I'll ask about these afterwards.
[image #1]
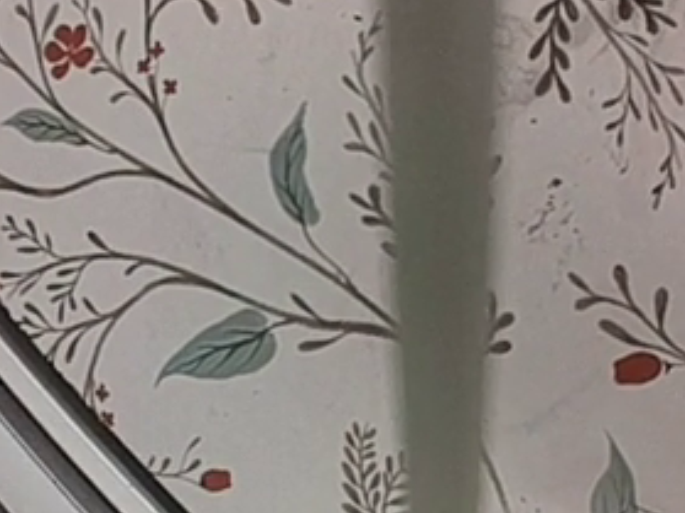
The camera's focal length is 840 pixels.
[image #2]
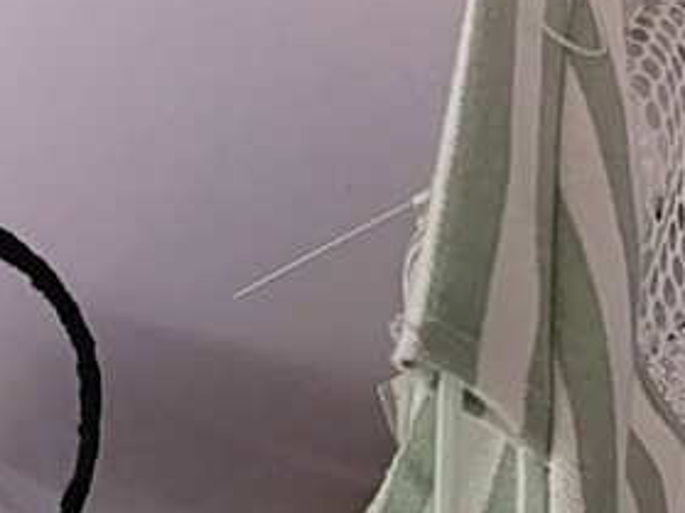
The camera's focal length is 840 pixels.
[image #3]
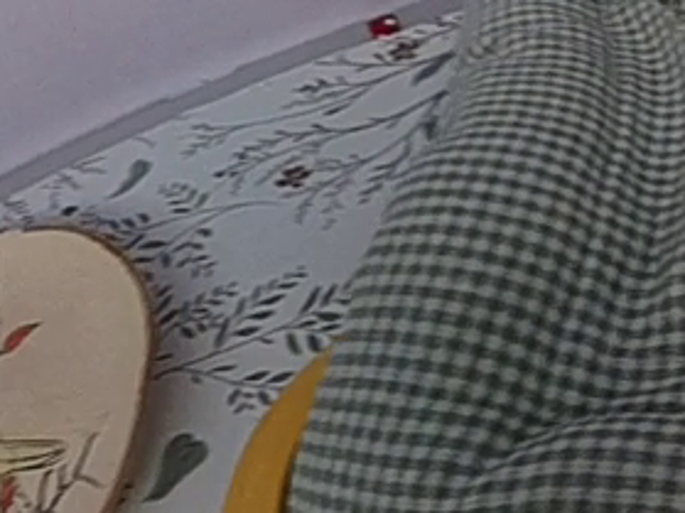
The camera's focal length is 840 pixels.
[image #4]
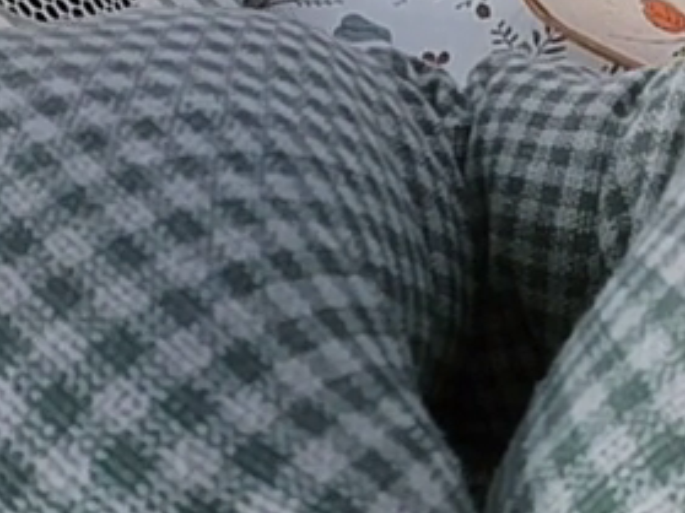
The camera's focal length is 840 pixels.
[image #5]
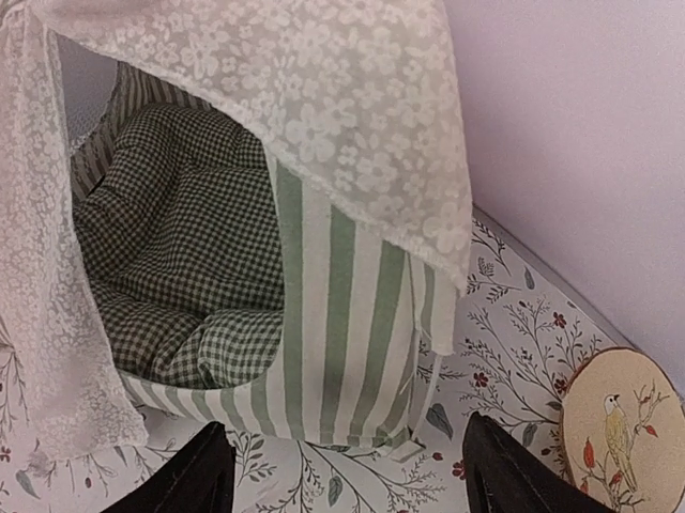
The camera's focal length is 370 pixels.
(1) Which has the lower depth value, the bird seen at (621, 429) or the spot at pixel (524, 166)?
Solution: the bird seen at (621, 429)
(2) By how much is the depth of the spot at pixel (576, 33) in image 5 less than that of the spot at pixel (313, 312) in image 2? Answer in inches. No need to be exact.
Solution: 14 in
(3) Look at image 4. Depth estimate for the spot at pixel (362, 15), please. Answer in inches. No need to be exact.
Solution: approximately 15 in
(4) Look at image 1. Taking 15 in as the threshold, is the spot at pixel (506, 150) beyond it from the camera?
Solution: no
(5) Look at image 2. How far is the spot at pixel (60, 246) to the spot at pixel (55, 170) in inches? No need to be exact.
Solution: approximately 2 in
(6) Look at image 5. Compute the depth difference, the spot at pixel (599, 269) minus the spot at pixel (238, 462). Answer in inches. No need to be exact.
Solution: approximately 5 in
